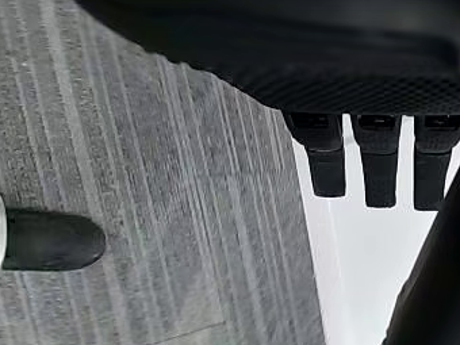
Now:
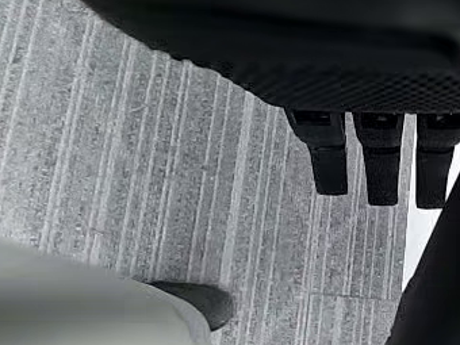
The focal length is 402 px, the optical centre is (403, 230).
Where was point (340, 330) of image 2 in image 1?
[240, 209]
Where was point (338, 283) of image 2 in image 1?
[223, 162]
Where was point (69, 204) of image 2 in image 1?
out of view
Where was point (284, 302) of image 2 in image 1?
[169, 192]
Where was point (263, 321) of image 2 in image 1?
[151, 215]
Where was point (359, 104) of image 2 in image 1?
on the gripper
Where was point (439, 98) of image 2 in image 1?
on the gripper
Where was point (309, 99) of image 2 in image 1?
on the gripper
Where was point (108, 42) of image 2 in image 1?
out of view
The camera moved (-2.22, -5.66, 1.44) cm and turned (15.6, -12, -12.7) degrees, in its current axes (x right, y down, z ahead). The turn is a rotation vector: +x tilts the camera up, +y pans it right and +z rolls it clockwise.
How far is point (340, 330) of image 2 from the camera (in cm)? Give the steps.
Same point in image 1: (240, 209)
Lens distortion: small
With the camera's turn undone = (240, 209) rotated by (-15.6, 12, 12.7) degrees = (326, 292)
Parallax in y = 292 − 330 = -38 px
Pixels from centre = 292 − 230 = 62 px
Depth = (focal length × move down − pixels from centre × move ahead) / parallax = (402 × (-5.66) − 62 × 1.44) / (-38) = (-2275.32 − 89.28) / (-38) = -2364.6 / (-38) = 62.2 cm
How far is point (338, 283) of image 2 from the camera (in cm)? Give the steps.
Same point in image 1: (223, 162)
Lens distortion: small
With the camera's turn undone = (223, 162) rotated by (-15.6, 12, 12.7) degrees = (325, 247)
Parallax in y = 247 − 283 = -36 px
Pixels from centre = 247 − 230 = 17 px
Depth = (focal length × move down − pixels from centre × move ahead) / parallax = (402 × (-5.66) − 17 × 1.44) / (-36) = (-2275.32 − 24.48) / (-36) = -2299.8 / (-36) = 63.9 cm
